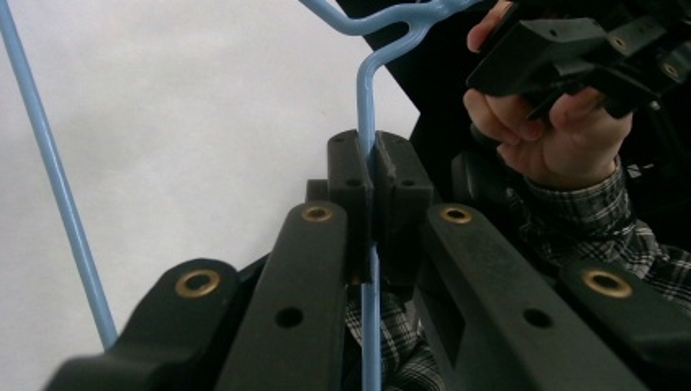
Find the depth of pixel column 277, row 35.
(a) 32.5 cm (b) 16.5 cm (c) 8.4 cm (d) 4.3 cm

a

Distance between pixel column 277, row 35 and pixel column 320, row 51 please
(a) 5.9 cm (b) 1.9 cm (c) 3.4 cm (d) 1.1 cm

a

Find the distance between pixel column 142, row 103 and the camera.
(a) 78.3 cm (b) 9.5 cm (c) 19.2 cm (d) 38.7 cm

c

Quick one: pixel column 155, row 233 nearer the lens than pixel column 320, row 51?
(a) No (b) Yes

b

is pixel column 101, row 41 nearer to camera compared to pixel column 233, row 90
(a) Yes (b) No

a

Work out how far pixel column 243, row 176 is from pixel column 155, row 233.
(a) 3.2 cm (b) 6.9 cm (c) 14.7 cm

b

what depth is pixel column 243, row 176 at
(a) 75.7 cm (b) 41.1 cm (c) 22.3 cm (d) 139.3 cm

c

